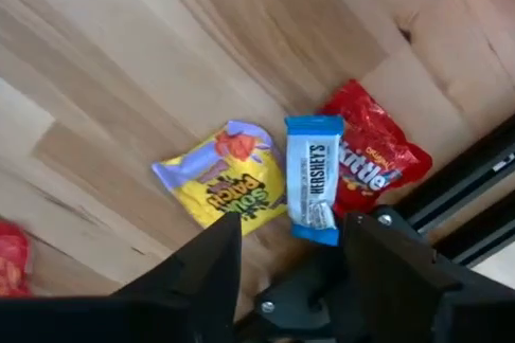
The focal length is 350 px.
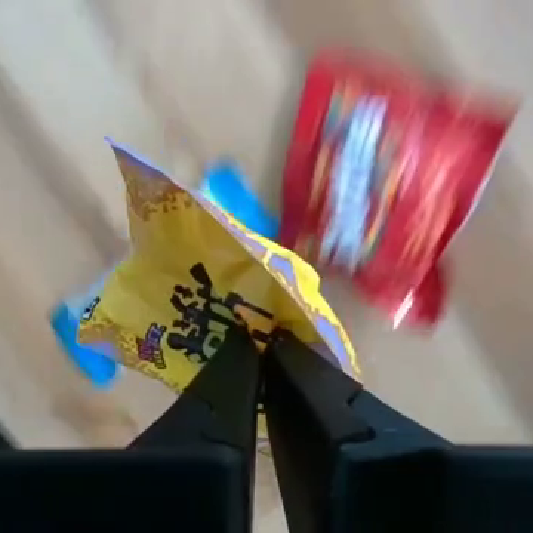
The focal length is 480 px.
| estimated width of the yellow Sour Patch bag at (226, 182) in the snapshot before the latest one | 7.2 cm. |
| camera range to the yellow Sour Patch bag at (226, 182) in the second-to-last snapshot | 21.7 cm. |
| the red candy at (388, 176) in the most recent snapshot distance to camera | 16.4 cm. |
